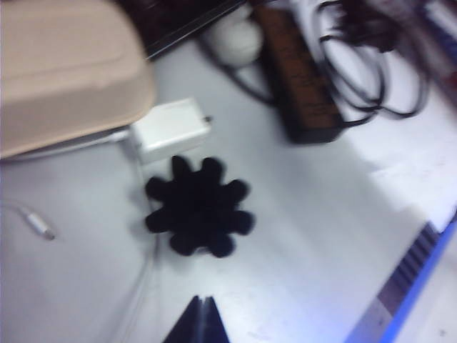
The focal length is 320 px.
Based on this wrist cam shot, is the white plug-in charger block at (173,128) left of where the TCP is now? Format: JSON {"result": true}
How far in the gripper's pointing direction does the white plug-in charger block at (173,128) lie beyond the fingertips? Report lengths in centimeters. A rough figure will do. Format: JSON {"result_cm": 22}
